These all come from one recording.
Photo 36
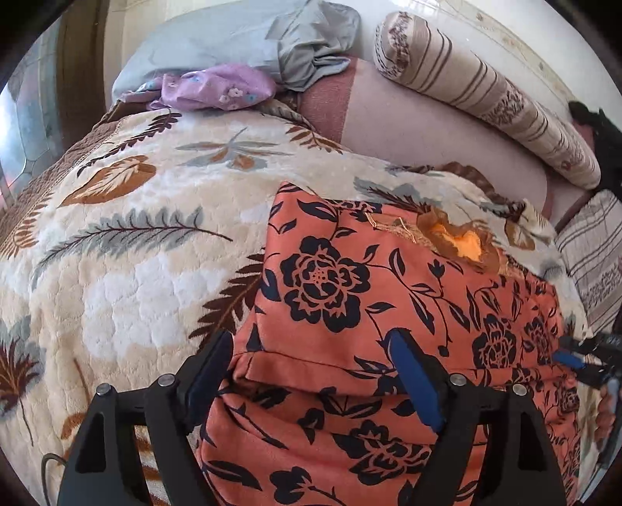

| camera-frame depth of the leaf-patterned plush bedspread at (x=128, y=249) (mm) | 171 |
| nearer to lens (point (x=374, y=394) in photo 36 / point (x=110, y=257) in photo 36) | point (x=374, y=394) in photo 36 |
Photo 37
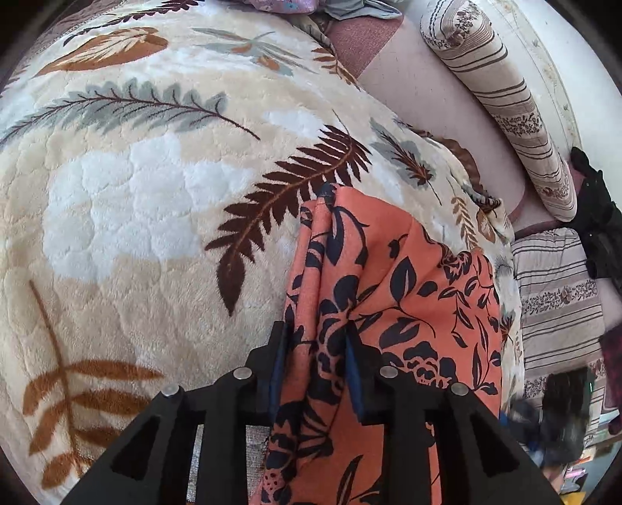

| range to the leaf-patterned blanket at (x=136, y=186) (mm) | 98 |
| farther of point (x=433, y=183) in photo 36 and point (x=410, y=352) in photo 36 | point (x=433, y=183) in photo 36 |
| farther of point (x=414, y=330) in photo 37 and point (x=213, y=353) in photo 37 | point (x=414, y=330) in photo 37 |
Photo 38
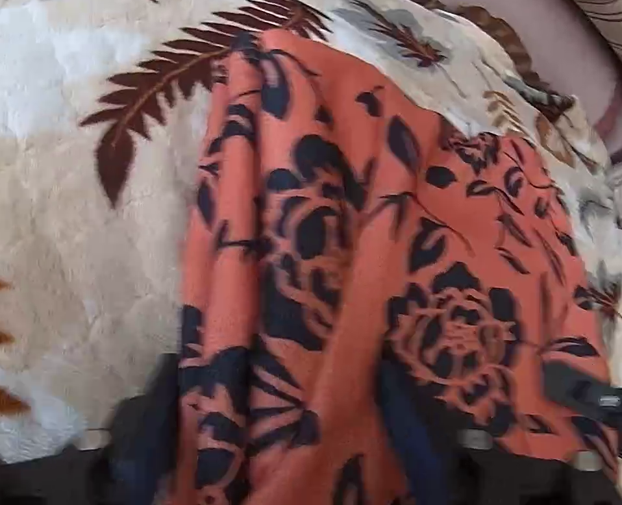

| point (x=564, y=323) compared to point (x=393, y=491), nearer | point (x=393, y=491) |
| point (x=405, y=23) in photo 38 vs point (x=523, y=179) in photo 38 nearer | point (x=523, y=179) in photo 38 |
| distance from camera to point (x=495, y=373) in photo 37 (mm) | 156 |
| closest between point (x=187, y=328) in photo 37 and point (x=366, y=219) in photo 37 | point (x=187, y=328) in photo 37 |
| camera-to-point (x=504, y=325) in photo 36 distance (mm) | 178 |
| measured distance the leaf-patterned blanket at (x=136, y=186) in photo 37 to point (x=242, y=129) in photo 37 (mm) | 87 |
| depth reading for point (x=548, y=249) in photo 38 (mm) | 193 |
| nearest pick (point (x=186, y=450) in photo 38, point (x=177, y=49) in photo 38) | point (x=186, y=450) in photo 38 |
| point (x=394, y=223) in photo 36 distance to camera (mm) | 256 |
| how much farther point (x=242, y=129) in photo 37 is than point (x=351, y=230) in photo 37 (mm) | 30 |
